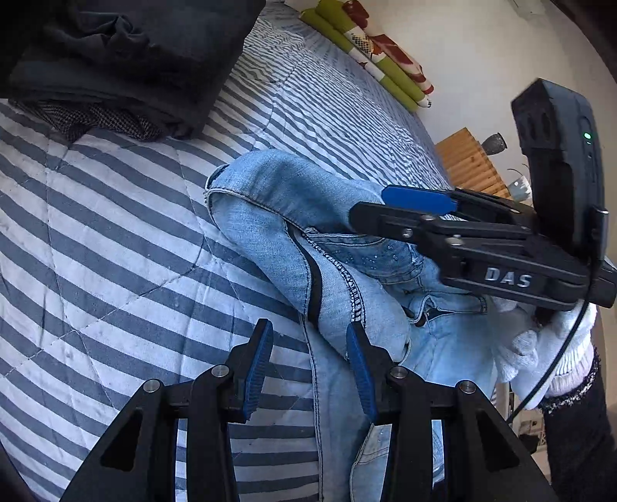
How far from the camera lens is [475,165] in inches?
34.91

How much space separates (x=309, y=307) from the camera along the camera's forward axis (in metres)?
0.147

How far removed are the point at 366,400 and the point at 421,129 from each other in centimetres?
138.7

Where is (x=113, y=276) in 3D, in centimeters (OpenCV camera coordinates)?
(-11.2, 0.9, 10.2)

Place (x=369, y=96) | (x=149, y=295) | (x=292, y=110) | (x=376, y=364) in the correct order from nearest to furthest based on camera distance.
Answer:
(x=376, y=364) < (x=149, y=295) < (x=292, y=110) < (x=369, y=96)

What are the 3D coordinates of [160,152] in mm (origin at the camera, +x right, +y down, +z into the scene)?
(-112, -81, 140)

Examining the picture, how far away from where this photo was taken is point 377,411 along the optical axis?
6.2 cm

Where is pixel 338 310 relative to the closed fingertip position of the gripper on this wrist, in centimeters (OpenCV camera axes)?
(1.9, -0.3, 1.6)

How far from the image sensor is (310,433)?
0.139 meters

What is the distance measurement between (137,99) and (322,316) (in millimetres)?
202

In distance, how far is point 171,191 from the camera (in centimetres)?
14.0

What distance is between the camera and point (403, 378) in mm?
71

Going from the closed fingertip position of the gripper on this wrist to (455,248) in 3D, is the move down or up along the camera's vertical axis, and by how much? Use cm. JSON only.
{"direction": "up", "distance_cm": 4.0}

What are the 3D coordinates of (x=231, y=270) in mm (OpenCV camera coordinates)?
(-51, 7, 151)

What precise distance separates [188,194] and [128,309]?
8.8 cm

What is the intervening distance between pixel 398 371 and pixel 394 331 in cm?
9.2

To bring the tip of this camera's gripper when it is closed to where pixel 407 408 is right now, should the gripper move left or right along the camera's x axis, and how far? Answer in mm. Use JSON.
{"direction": "right", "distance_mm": 30}

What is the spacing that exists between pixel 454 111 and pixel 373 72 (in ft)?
2.781

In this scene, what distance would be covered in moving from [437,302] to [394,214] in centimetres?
12.0

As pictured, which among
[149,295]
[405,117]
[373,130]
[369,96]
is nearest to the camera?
[149,295]

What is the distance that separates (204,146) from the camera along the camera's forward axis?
6.62 inches

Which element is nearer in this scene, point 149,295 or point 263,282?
point 149,295

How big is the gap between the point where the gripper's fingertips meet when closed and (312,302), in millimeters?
18

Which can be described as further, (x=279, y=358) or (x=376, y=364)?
(x=279, y=358)

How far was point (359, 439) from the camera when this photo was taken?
6.00 inches

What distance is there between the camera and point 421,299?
0.193 meters

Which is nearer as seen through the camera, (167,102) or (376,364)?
(376,364)
